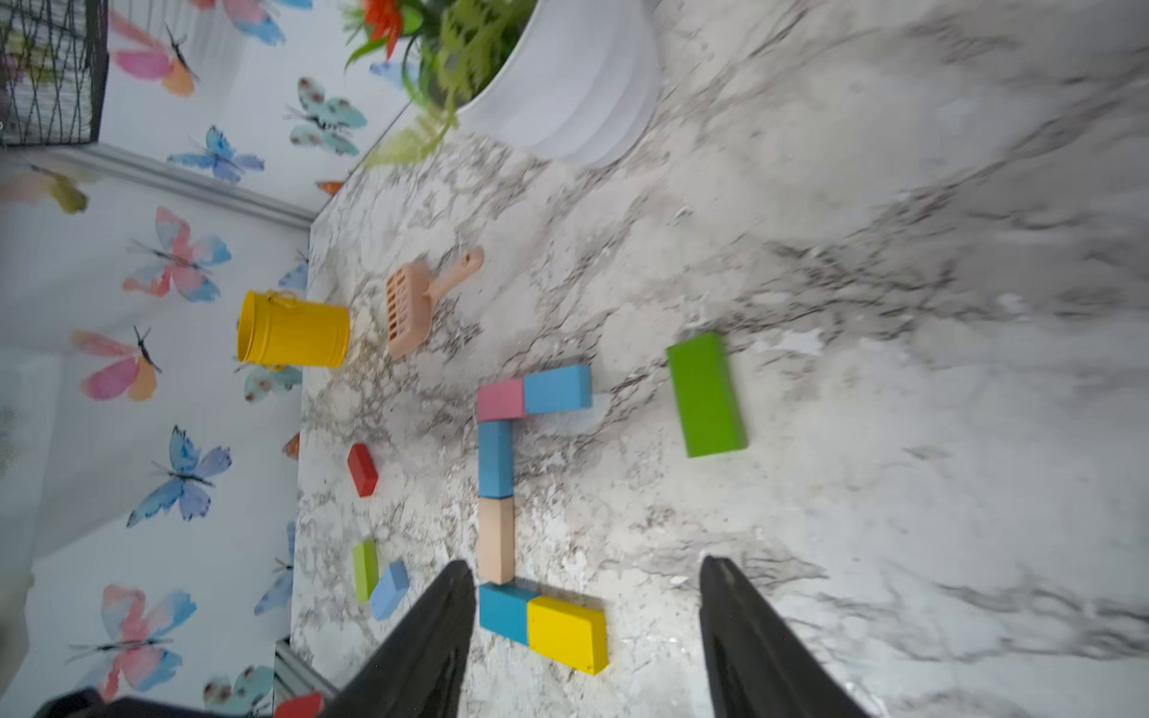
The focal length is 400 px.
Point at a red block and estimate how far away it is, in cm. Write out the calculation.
Position in the image: (361, 465)
Edges: (353, 446), (371, 493)
Span in pixels = √((371 − 353)² + (493 − 446)²) = 50 px
Physical span ≈ 6.2 cm
Distance from the camera = focal length × physical span / span in pixels = 400 × 6.2 / 50 = 49.6 cm
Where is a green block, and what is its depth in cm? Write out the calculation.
Position in the image: (700, 372)
Edges: (676, 401), (732, 389)
Span in pixels = √((732 − 676)² + (401 − 389)²) = 57 px
Physical span ≈ 3.0 cm
Distance from the camera = focal length × physical span / span in pixels = 400 × 3.0 / 57 = 21.1 cm
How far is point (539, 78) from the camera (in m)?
0.201
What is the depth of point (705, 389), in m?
0.219
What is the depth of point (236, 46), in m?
0.496
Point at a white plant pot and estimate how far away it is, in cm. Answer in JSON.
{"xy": [568, 100], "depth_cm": 22.0}
